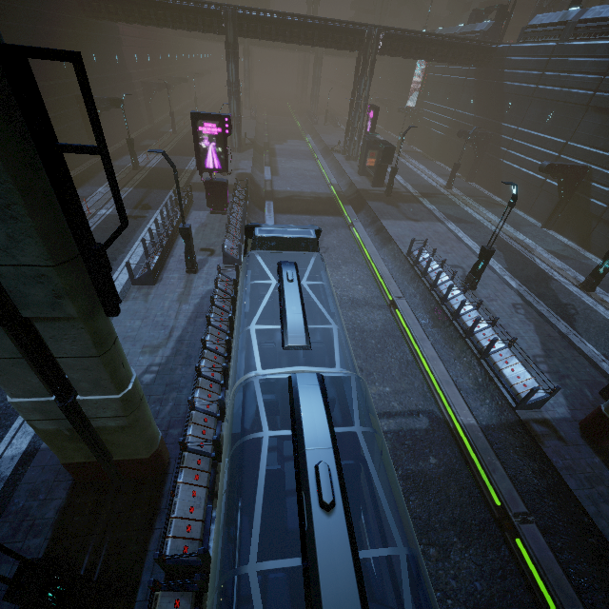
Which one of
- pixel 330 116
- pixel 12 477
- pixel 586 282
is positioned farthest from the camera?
pixel 330 116

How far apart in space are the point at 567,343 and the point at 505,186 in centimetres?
2232

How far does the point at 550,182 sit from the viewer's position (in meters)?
25.1

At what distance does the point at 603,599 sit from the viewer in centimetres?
757

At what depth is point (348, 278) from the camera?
18.6 m

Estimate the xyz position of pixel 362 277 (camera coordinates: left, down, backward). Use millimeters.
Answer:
(-3551, -1673, -18781)

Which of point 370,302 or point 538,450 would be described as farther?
point 370,302

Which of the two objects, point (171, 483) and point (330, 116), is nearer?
point (171, 483)

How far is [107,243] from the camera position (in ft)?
13.9

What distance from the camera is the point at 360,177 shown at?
31750 mm

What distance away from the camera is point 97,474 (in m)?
7.59

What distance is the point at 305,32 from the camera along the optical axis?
94.1ft

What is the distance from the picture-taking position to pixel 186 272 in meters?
15.4

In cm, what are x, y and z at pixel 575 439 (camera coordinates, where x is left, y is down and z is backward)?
(-905, 450, -1018)

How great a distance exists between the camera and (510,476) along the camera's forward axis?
9938 millimetres

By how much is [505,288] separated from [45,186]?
19859mm

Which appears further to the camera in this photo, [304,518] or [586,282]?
[586,282]

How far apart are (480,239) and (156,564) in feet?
81.1

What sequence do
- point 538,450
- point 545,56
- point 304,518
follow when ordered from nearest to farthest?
point 304,518
point 538,450
point 545,56

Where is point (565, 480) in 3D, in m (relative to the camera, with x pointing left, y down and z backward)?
(-7.79, 5.23, -9.08)

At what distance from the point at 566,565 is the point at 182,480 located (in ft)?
34.2

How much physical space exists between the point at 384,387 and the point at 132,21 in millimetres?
37607

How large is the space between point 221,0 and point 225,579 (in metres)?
98.0
